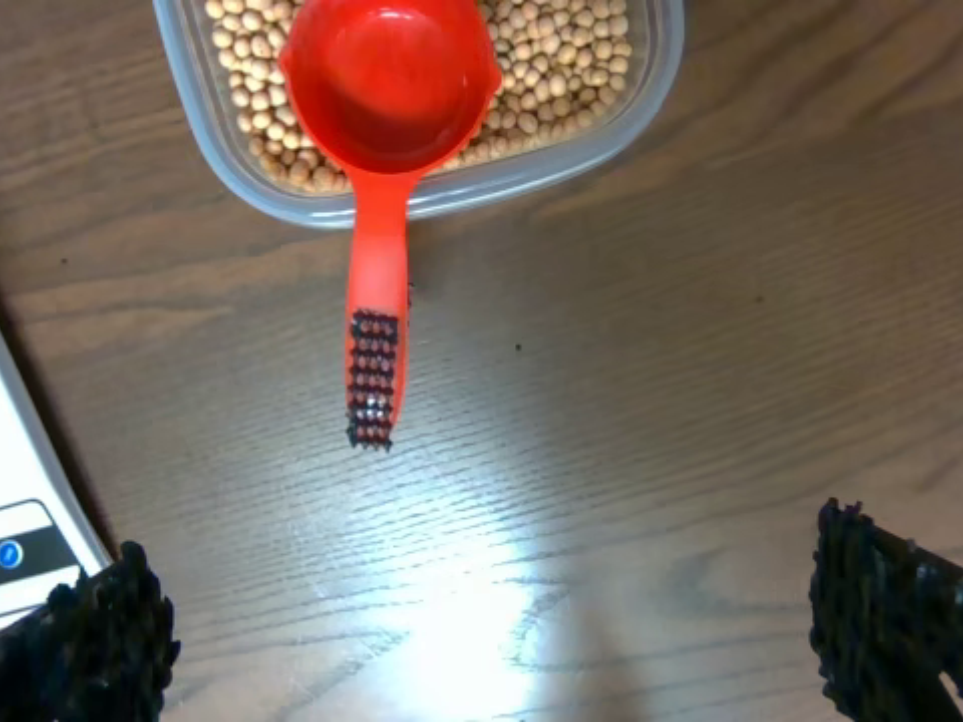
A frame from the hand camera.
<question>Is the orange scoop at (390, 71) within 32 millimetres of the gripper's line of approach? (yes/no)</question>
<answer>no</answer>
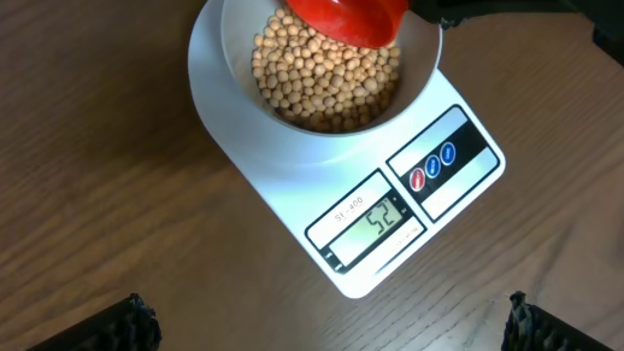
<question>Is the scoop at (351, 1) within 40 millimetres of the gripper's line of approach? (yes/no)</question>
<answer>no</answer>
